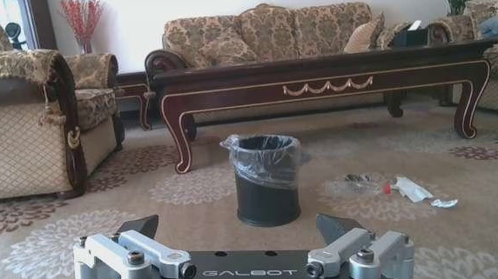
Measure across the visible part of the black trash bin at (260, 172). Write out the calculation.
Physical span: about 33.7 cm
Edge pixels: (260, 136), (260, 226)
Span in the image = 226 - 136 = 90 px
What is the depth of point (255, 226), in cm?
115.5
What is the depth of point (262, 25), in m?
3.339
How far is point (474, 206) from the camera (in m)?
1.119
